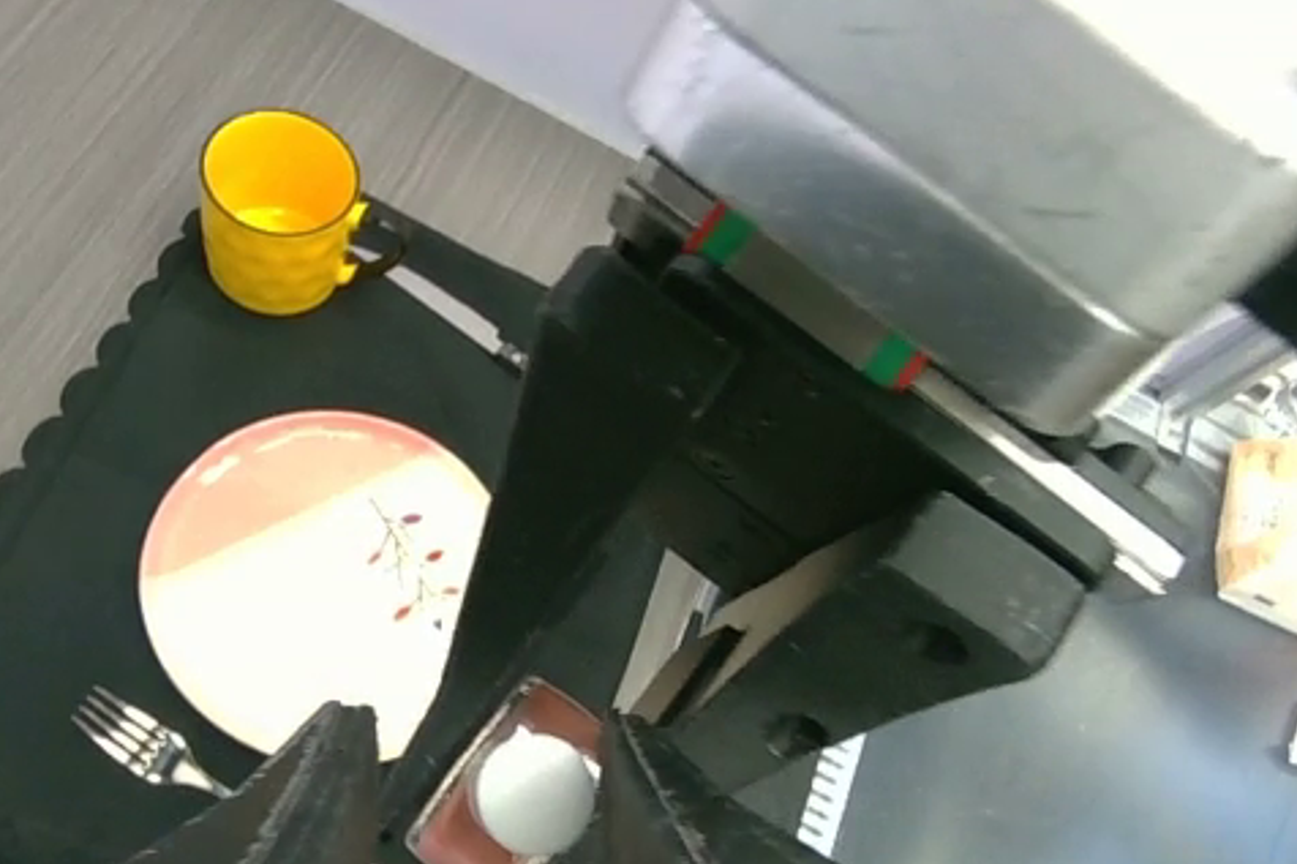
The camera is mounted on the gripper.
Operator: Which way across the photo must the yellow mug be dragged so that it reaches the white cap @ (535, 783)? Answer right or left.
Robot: Right.
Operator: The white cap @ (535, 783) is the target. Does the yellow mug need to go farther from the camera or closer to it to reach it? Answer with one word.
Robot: Closer.
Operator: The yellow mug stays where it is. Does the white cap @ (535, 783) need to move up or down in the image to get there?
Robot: Up.
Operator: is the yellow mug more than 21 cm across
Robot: No.
